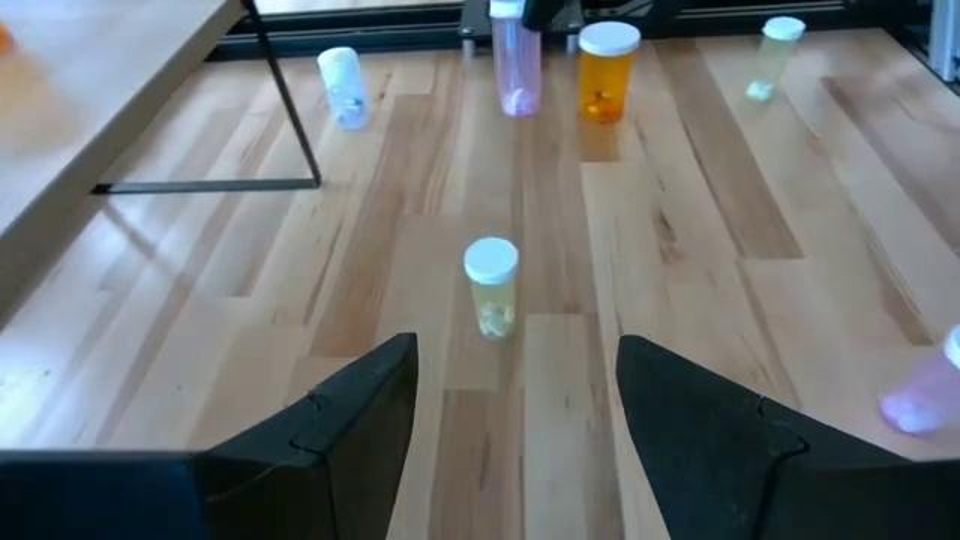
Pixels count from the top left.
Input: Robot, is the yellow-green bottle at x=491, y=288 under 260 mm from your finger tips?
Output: yes
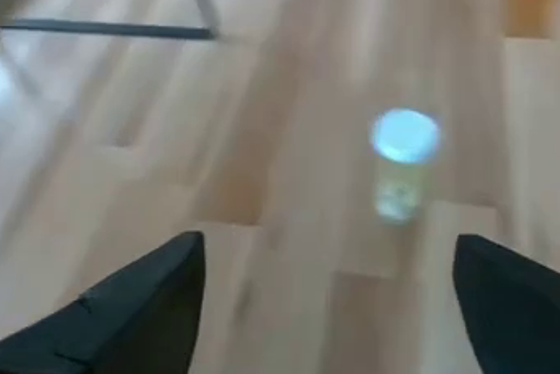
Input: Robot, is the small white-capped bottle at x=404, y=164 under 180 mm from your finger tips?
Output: yes
